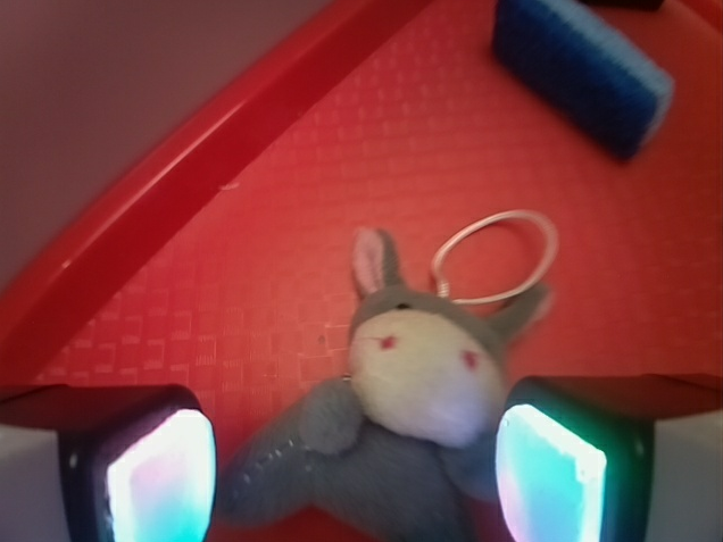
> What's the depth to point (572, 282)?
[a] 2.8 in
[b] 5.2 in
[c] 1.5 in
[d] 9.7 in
b
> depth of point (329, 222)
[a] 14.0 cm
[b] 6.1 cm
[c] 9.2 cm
a
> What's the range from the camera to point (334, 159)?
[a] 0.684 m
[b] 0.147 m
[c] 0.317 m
b
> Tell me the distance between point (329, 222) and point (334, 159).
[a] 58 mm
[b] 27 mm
b
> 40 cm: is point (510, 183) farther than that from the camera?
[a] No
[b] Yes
a
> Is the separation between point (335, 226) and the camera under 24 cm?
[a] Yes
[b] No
a
